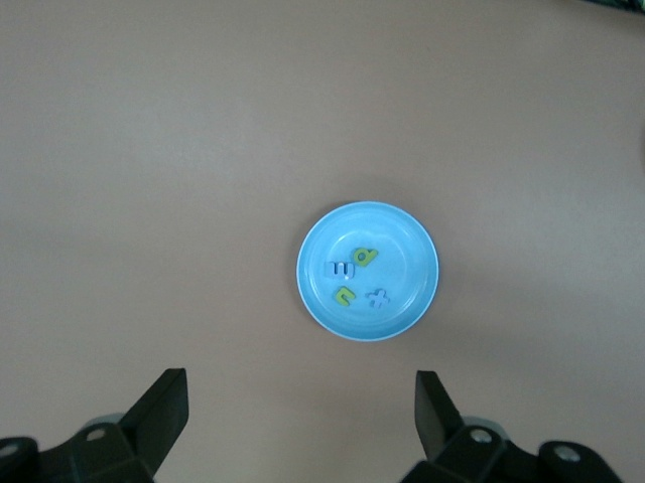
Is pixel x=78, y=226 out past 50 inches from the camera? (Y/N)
N
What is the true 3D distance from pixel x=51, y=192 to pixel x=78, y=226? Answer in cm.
roughly 6.2 centimetres
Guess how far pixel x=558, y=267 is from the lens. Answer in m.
About 0.576 metres.
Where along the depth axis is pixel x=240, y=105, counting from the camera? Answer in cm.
Roughly 55.6 centimetres from the viewpoint.
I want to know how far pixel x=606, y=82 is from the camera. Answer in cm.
It's roughly 55.0 centimetres from the lens.
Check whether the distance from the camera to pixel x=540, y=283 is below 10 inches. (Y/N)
N
